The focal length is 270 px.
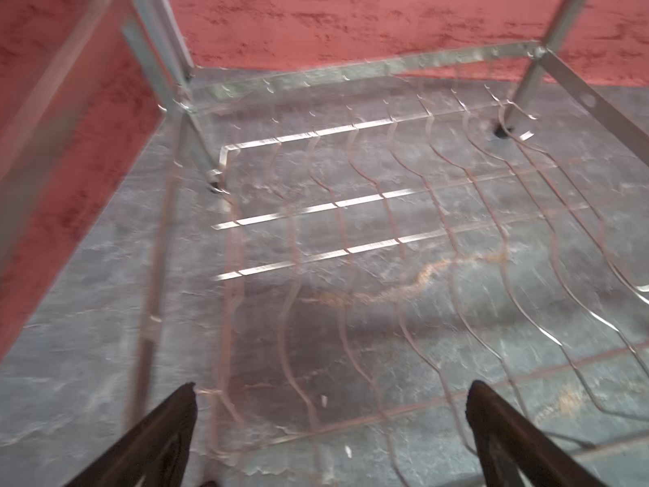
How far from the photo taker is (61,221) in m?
0.287

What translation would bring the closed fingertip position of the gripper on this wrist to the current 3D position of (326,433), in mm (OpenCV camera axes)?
(0, 59, 76)

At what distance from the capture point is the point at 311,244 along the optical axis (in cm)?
23.9

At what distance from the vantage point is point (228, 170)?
0.291 metres

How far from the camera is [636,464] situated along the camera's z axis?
15.3cm

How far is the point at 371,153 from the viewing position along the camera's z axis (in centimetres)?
29.2

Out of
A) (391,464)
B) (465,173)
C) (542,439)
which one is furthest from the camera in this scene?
(465,173)

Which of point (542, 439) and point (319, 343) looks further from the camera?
point (319, 343)

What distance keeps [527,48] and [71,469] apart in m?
0.473

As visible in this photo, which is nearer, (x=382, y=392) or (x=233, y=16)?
(x=382, y=392)

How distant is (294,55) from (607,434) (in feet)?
1.557

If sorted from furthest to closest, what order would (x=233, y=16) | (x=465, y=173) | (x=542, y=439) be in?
(x=233, y=16) > (x=465, y=173) > (x=542, y=439)

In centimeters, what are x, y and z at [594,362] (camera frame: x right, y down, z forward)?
(18.2, 7.5, 18.0)

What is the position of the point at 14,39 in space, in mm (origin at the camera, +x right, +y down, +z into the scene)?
(-262, -162, 239)

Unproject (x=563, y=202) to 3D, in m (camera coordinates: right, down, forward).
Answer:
(0.221, -0.035, 0.246)

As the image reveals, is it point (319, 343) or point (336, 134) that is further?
point (336, 134)

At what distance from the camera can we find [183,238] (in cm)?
24.9

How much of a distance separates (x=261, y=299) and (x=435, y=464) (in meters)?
0.150

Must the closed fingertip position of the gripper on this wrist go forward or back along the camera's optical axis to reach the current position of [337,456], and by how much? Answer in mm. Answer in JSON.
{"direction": "forward", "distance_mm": 69}

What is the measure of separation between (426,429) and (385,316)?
0.069 m

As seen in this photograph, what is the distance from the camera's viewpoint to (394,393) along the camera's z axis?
0.586 ft

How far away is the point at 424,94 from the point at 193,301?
33.8 centimetres

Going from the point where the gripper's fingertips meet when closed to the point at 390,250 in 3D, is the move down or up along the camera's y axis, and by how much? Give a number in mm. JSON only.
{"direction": "up", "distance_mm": 45}

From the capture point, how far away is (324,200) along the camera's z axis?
0.863ft

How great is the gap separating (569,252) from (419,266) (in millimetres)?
126

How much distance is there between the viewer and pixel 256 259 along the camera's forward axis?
234 millimetres

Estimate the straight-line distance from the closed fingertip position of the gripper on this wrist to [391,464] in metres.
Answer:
0.103
